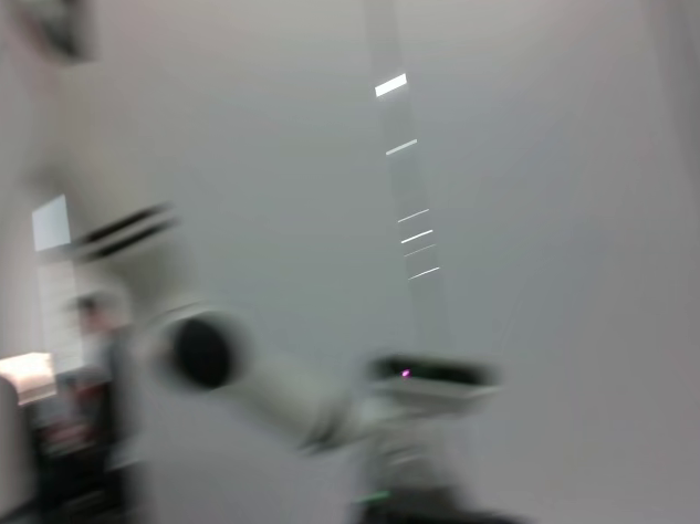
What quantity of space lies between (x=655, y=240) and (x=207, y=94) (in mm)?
595

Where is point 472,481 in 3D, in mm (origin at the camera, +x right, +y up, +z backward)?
(147, -263, -804)

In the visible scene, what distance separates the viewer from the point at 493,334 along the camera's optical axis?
0.824 m

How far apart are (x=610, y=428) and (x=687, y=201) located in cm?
29.0

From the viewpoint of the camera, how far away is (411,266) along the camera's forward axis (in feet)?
2.759

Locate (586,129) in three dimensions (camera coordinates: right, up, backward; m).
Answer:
(0.297, 0.166, -0.844)

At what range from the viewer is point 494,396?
0.814 metres

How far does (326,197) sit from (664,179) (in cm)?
41.7

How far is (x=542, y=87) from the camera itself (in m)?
0.855

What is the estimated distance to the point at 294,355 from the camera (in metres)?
0.838

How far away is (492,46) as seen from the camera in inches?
34.09

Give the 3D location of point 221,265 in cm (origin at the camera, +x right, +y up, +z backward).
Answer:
(-16.3, -0.5, -85.6)

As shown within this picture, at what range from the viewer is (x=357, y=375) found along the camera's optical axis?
0.829 meters

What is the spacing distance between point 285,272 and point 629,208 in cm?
43.5

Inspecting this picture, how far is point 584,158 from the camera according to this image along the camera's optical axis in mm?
842

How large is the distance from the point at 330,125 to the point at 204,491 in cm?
47.9

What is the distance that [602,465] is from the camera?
31.32 inches

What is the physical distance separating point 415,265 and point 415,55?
0.905 ft
